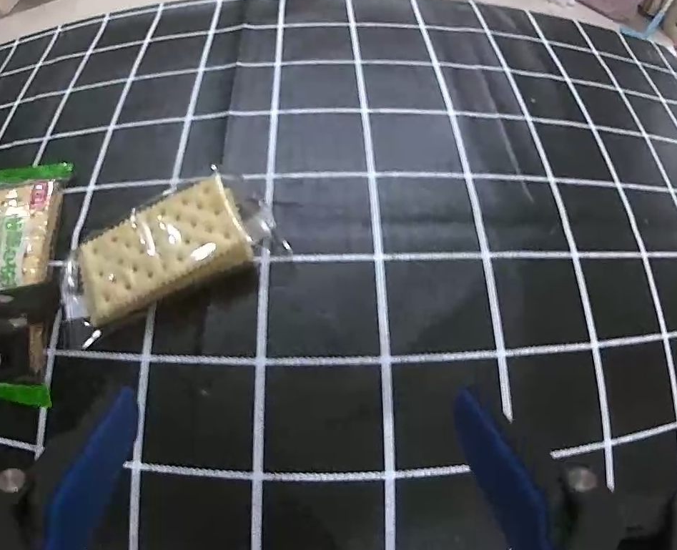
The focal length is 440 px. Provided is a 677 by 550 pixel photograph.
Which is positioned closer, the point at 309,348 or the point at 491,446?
the point at 491,446

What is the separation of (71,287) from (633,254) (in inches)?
10.34

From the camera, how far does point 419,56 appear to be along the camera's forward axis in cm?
23.6

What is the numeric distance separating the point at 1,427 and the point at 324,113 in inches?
8.36

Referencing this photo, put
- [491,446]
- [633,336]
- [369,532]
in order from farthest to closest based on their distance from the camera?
[633,336] > [369,532] > [491,446]

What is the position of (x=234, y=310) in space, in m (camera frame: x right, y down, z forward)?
(-0.040, 0.014, 0.166)

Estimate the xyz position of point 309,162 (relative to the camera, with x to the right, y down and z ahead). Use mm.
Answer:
(-13, -51, 197)

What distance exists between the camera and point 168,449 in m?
0.141

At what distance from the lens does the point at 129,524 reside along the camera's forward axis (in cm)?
12.8

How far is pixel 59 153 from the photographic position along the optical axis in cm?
20.0

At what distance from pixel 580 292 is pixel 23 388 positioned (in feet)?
0.785

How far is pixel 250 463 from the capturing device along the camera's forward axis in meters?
0.141

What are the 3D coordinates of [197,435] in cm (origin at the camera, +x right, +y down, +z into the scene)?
(-4.9, 5.8, 14.4)

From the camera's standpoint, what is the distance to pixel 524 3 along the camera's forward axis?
1000 mm

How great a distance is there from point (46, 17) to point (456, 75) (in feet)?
4.500

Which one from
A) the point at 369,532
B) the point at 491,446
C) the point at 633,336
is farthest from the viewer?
the point at 633,336

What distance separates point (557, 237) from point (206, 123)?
179mm

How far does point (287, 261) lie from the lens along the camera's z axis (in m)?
0.175

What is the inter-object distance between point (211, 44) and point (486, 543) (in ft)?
0.960

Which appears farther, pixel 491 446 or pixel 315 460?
pixel 315 460

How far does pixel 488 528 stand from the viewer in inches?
5.21

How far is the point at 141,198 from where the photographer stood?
187 millimetres

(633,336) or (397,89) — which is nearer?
(633,336)
